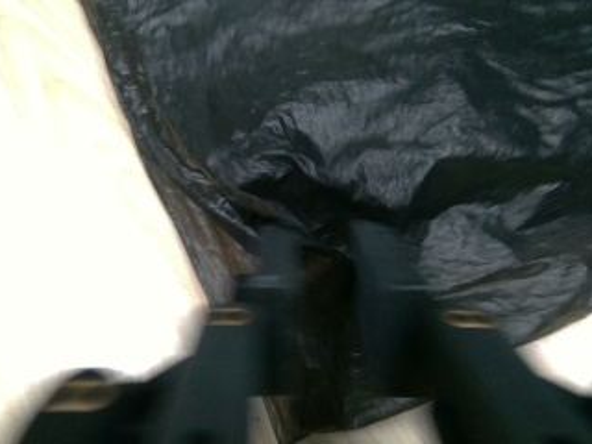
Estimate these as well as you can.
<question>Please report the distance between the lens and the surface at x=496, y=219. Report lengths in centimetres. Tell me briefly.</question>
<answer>The surface at x=496, y=219 sits about 11.7 centimeters away.</answer>
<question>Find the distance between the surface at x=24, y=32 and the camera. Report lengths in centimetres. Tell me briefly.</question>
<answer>Close to 14.9 centimeters.</answer>
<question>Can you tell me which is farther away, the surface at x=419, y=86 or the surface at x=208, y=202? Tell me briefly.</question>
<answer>The surface at x=419, y=86 is the farther one.</answer>
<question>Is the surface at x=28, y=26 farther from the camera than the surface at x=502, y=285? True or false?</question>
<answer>true</answer>
